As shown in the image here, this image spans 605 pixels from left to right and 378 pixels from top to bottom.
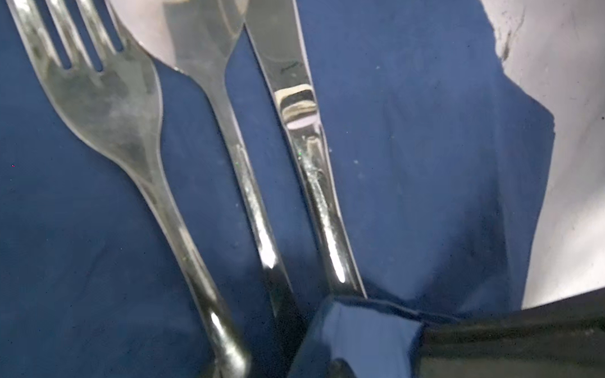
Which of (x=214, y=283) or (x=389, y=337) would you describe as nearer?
(x=214, y=283)

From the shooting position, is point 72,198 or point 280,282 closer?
point 72,198

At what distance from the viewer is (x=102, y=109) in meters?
0.08

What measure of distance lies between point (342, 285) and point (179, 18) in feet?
0.28

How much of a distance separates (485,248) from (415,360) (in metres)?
0.05

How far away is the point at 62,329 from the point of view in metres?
0.08

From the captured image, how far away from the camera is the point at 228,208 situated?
3.93 inches

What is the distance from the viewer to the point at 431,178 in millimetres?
135

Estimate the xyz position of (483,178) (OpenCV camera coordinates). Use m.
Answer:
(0.068, -0.004, 0.148)

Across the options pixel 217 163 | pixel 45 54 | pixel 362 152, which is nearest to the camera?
pixel 45 54

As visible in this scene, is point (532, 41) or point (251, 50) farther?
point (532, 41)

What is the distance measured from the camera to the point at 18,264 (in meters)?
0.08

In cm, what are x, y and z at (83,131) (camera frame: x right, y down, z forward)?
(-4.9, -1.2, 8.1)

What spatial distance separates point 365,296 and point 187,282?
0.06m

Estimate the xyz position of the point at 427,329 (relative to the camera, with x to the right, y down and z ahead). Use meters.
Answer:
(0.042, 0.044, 0.135)

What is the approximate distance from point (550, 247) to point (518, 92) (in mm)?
73

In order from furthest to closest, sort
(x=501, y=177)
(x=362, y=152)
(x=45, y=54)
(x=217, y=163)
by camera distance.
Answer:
(x=501, y=177) → (x=362, y=152) → (x=217, y=163) → (x=45, y=54)

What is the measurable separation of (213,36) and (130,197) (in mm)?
42

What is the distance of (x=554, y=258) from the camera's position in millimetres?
186

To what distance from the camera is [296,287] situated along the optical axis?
113 mm

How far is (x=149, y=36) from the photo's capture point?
8.5 centimetres

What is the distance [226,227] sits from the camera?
3.93 inches

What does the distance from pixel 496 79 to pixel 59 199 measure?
149mm
